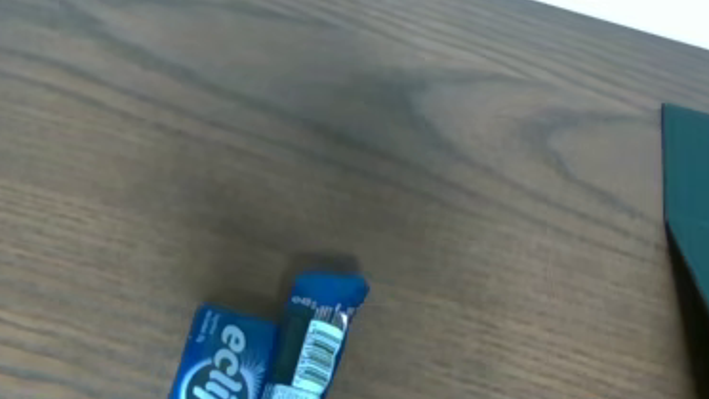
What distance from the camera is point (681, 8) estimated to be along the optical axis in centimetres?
40.2

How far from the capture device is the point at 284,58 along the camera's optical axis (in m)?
0.356

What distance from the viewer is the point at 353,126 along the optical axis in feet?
1.134

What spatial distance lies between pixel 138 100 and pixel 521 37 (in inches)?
9.21

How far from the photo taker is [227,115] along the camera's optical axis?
1.095 feet

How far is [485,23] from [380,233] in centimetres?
16.0

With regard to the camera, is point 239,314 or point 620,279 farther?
point 620,279

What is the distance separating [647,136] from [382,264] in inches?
7.31

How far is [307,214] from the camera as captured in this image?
0.319 metres

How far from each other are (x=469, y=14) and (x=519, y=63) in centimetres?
4.4

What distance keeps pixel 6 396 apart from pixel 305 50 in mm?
236

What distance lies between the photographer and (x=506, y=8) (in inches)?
15.81

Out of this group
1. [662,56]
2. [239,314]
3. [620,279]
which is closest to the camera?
[239,314]

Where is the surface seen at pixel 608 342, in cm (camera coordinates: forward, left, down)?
(32.2, -12.9, 7.3)

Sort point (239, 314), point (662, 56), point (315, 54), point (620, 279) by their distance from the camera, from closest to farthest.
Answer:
point (239, 314) → point (620, 279) → point (315, 54) → point (662, 56)

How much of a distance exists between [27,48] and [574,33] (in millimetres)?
327

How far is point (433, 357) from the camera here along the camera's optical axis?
0.302 meters

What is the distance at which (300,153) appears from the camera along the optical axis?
0.333 meters

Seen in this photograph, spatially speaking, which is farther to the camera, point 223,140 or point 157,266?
point 223,140

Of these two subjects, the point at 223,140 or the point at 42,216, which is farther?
the point at 223,140

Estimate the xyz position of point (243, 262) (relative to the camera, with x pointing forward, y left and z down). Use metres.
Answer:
(0.302, 0.056, 0.031)

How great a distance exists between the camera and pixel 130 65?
1.101ft

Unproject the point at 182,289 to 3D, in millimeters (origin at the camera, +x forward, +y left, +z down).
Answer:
(291, 83, 43)
